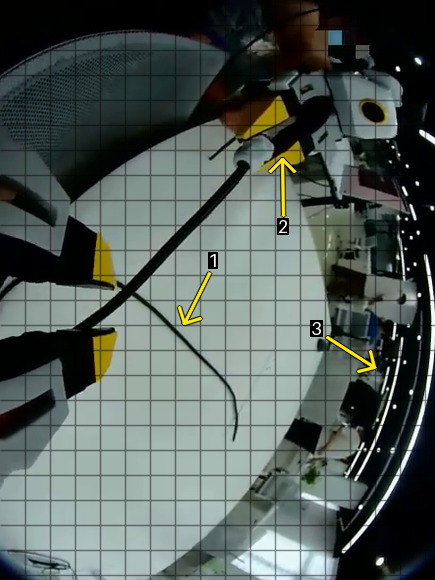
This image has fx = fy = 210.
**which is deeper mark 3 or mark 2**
mark 3

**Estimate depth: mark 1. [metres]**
0.347m

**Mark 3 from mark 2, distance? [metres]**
6.198m

